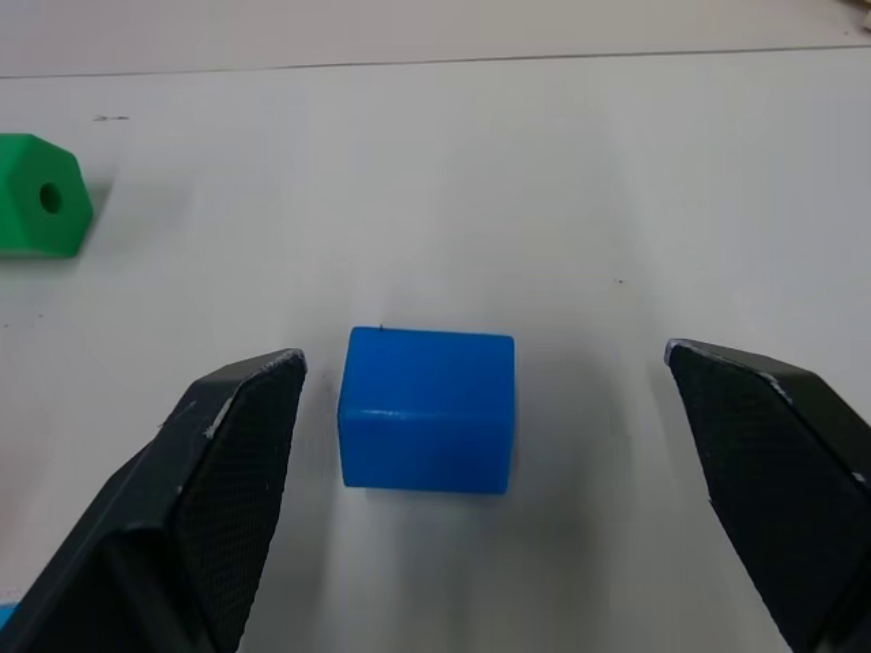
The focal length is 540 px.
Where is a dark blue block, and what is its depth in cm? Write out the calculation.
Pixel: (426, 410)
Endpoints: (338, 405), (514, 416)
Span in pixels = √((514 - 338)² + (416 - 405)²) = 176 px
True span ≈ 2.9 cm
Depth = focal length · true span / span in pixels = 540 · 2.9 / 176 = 8.9 cm
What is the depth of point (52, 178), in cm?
13.5
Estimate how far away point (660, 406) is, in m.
0.11
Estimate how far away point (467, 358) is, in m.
0.09
